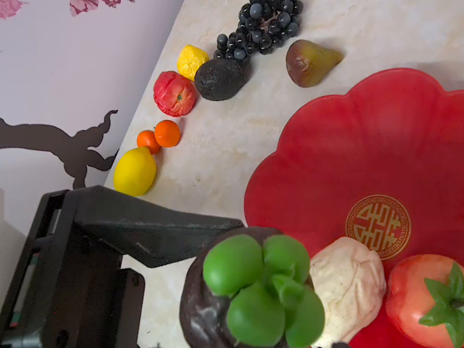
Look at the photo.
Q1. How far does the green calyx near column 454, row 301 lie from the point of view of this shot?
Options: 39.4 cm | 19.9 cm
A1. 19.9 cm

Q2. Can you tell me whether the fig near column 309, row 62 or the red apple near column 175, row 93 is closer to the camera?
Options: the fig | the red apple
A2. the fig

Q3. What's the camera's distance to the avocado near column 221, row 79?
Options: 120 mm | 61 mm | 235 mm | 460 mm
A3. 460 mm

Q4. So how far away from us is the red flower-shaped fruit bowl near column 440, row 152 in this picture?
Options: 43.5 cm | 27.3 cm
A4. 27.3 cm

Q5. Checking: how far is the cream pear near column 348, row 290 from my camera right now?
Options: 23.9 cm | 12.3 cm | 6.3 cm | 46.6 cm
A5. 23.9 cm

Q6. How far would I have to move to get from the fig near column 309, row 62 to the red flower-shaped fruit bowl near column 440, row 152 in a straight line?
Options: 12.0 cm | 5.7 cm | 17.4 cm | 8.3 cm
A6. 17.4 cm

